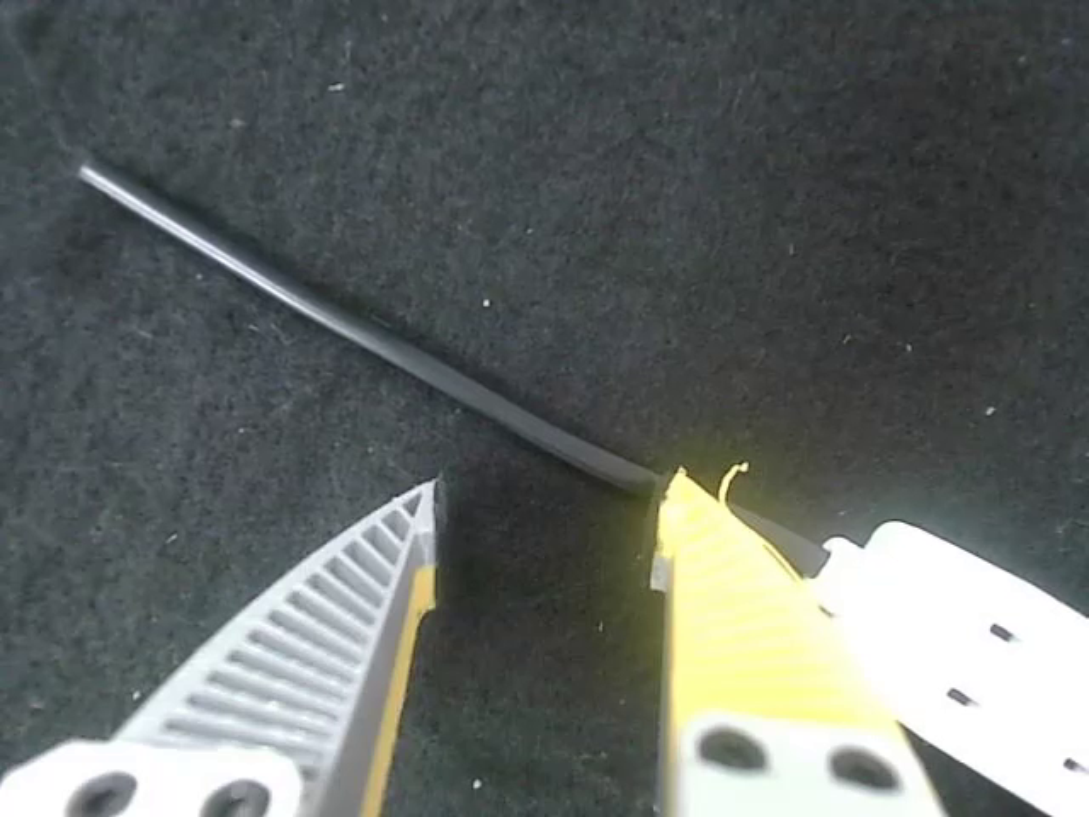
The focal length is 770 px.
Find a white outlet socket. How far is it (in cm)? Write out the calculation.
Pixel: (970, 628)
Opposite edges: (920, 737), (1018, 580)
Apparent size = sqrt((1018 - 920)**2 + (737 - 580)**2) = 185 px
True size ~ 2.8 cm
Distance from the camera = focal length * true size / apparent size = 770 * 2.8 / 185 = 11.7 cm
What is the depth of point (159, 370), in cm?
12.3
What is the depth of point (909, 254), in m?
0.131
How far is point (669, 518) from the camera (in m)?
0.110
